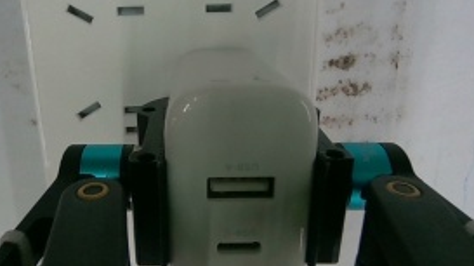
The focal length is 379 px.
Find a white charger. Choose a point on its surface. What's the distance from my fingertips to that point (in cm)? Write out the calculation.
Where the fingertips would meet: pixel (215, 129), depth ≈ 11.2 cm
White charger: pixel (238, 160), depth ≈ 7.3 cm
Forward = object depth − fingertip depth = 7.3 − 11.2 = -3.9 cm
Right of the fingertips ≈ 0.2 cm
Down from the fingertips ≈ 0.4 cm
Distance = √(forward² + right² + down²) = √((-3.9)² + 0.2² + 0.4²) = 3.9 cm
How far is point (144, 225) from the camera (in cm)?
7.9
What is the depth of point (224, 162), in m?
0.07
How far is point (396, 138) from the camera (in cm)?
15.4
